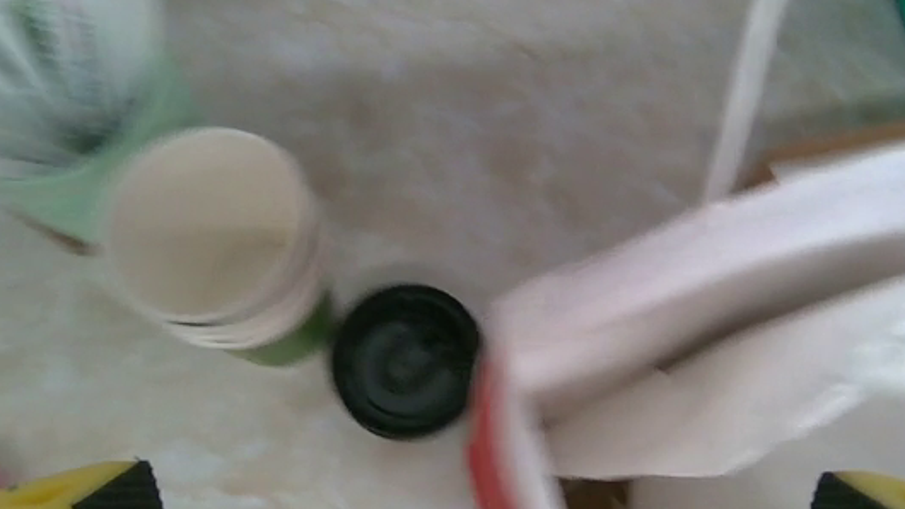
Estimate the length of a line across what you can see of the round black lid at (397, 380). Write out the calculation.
Actual size ≈ 9.1 cm
Opposite edges: (384, 438), (420, 284)
Size in pixels = √((420 − 384)² + (438 − 284)²) = 158 px
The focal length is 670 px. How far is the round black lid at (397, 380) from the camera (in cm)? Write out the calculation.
Depth = focal length × actual size / size in pixels = 670 × 9.1 / 158 = 38.6 cm
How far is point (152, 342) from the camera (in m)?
0.417
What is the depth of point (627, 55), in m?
0.514
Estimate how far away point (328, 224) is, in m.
0.451
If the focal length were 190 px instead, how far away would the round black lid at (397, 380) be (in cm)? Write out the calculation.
Depth = focal length × actual size / size in pixels = 190 × 9.1 / 158 = 10.9 cm
